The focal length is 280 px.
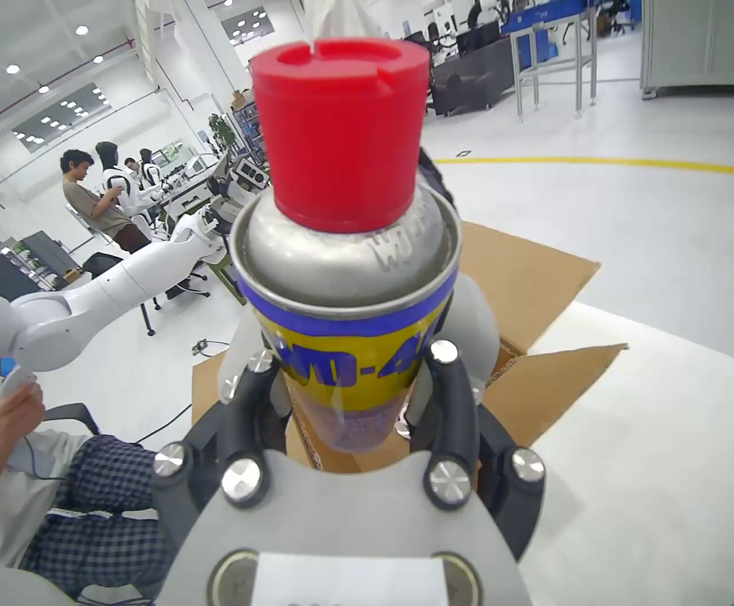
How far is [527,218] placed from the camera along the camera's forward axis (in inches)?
66.87

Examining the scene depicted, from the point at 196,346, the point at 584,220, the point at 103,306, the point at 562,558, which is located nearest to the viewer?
the point at 562,558

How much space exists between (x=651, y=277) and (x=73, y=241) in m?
6.667

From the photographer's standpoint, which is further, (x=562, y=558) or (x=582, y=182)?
(x=582, y=182)

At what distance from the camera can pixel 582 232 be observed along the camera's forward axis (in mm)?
1435

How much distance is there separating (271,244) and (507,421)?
0.613 ft

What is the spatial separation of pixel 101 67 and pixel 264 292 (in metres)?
7.556

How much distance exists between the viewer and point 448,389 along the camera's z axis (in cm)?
7.7

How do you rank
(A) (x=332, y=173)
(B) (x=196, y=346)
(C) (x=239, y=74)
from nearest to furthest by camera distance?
(A) (x=332, y=173) < (B) (x=196, y=346) < (C) (x=239, y=74)

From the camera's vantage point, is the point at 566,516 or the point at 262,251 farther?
the point at 566,516

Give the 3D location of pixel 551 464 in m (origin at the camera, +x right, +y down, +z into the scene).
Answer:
(0.237, 0.211, 0.316)

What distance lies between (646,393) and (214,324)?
219.4 cm

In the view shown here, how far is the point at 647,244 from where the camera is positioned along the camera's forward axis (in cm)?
120.0

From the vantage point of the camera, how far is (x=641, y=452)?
0.282 metres

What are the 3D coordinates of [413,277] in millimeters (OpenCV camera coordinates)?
(13, -4, 68)

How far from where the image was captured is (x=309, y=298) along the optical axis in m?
0.066

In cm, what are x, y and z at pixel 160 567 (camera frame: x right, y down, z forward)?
(-47.8, 66.1, 58.3)

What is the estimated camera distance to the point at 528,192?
1896mm

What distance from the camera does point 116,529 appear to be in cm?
58.5

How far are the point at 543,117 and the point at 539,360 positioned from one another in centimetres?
363.4

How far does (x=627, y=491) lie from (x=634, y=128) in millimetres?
2919

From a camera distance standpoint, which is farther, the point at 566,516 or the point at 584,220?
the point at 584,220

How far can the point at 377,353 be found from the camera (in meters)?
0.075
